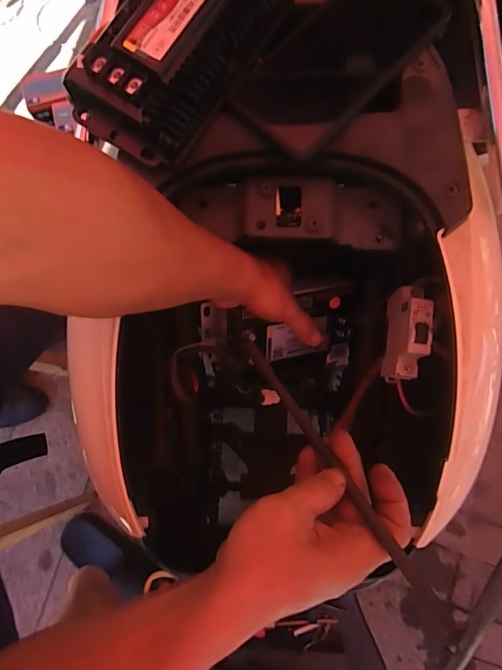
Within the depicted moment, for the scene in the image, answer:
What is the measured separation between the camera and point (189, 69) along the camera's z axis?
0.290 meters

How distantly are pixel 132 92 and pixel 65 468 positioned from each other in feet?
2.803

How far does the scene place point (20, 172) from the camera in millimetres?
169

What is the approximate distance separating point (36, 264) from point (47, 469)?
0.900 m

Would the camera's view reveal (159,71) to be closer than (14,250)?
No

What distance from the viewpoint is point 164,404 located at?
565 millimetres

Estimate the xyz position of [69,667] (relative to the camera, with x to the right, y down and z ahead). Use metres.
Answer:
(-0.104, 0.191, 0.249)

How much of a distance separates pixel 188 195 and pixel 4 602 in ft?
1.337

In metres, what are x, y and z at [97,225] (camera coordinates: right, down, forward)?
(-0.071, -0.051, 0.202)

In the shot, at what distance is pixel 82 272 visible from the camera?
0.698 ft

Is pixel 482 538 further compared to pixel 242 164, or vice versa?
pixel 482 538

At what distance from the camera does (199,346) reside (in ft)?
1.374

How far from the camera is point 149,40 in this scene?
0.283 m

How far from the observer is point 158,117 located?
0.948 ft

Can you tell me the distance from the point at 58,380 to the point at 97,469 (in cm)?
68.5

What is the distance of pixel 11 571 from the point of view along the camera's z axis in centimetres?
89.1

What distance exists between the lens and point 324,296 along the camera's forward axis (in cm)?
44.6

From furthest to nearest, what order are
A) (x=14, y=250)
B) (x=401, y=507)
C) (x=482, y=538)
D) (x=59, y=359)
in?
(x=482, y=538) > (x=59, y=359) > (x=401, y=507) > (x=14, y=250)

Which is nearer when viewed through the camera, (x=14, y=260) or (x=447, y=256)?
(x=14, y=260)

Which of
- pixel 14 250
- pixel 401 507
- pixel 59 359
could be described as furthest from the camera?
pixel 59 359

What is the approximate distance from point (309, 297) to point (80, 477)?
73.8 cm

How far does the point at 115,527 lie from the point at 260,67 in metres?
0.867

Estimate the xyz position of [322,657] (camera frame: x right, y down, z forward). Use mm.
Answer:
(96, 430, 580)
